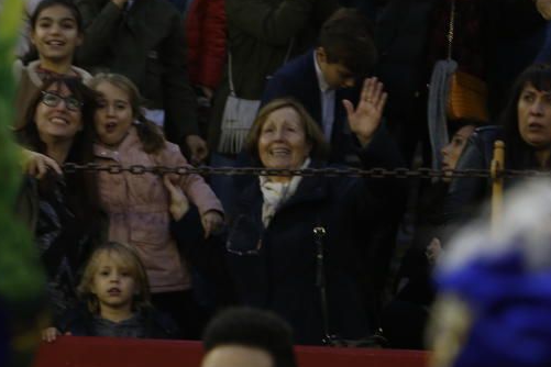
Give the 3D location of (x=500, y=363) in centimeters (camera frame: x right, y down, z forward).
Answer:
(29, 23, 544)

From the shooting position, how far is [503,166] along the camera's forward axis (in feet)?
53.3

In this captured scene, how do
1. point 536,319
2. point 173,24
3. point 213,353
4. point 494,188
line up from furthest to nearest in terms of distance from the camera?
point 173,24, point 494,188, point 213,353, point 536,319

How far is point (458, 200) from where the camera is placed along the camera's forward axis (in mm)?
16827

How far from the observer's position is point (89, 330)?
1697 cm

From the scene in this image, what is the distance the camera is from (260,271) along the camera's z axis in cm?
1681

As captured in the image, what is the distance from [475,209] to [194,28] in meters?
4.18

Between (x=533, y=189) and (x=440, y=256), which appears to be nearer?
(x=533, y=189)

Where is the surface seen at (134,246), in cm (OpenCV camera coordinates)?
(-57, 26, 1737)

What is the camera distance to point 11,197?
690 cm

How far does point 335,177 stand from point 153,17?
310 centimetres

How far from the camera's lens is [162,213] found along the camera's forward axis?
57.0 feet

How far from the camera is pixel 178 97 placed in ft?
65.3

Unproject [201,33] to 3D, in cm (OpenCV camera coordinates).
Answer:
(-35, -72, 2057)

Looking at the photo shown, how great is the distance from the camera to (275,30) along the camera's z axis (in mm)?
19824

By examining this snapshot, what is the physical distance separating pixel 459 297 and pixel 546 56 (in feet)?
46.7

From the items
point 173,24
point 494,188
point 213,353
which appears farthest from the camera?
point 173,24

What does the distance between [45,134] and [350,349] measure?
67.5 inches

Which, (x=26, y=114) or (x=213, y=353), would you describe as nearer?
(x=213, y=353)

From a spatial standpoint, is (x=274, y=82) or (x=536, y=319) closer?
(x=536, y=319)

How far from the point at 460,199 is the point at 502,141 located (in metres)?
0.29

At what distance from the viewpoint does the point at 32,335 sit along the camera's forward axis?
699cm

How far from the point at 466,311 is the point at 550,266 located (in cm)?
13
